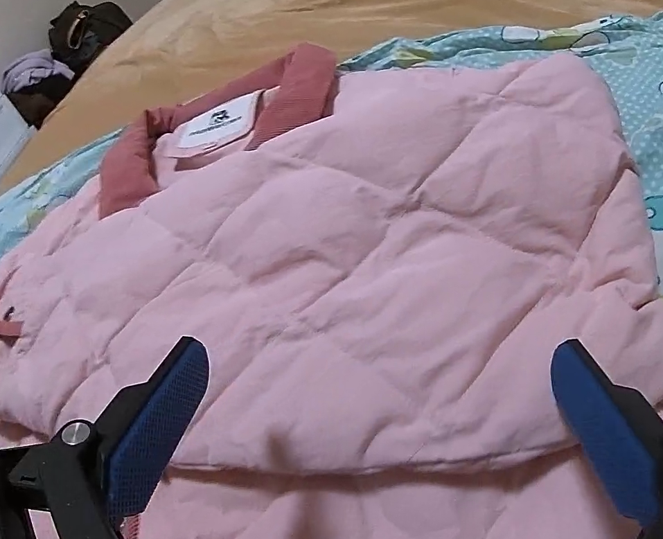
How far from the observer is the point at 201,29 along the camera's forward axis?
0.662 metres

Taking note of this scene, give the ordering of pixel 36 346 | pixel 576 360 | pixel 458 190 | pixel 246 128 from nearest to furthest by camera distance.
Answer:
pixel 576 360 → pixel 458 190 → pixel 36 346 → pixel 246 128

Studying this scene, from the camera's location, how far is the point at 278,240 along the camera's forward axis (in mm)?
193

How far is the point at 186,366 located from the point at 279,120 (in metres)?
0.214

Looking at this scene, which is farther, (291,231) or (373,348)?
(291,231)

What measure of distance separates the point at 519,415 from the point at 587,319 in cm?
4.1

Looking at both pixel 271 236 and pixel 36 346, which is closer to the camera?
pixel 271 236

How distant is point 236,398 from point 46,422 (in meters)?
0.144

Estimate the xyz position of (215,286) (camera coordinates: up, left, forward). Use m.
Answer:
(-0.008, 0.054, 0.194)

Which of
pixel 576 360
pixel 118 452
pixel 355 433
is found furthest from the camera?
pixel 355 433

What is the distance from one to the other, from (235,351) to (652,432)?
14.6 centimetres

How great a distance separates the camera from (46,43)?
5.502 ft

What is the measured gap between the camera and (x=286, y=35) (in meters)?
0.462

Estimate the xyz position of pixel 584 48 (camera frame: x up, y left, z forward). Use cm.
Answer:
(16.5, -18.9, 24.8)

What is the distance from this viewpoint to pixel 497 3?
32.8cm

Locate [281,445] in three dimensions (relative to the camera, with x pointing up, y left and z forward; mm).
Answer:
(-61, 18, 139)

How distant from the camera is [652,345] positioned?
0.113 m

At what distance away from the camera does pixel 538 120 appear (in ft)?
0.542

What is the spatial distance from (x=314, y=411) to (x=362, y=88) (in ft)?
0.755

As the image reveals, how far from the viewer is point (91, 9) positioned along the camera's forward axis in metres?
1.677

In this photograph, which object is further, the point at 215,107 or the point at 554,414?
the point at 215,107

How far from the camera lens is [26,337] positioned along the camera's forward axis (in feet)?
0.794

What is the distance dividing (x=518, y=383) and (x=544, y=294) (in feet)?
0.122
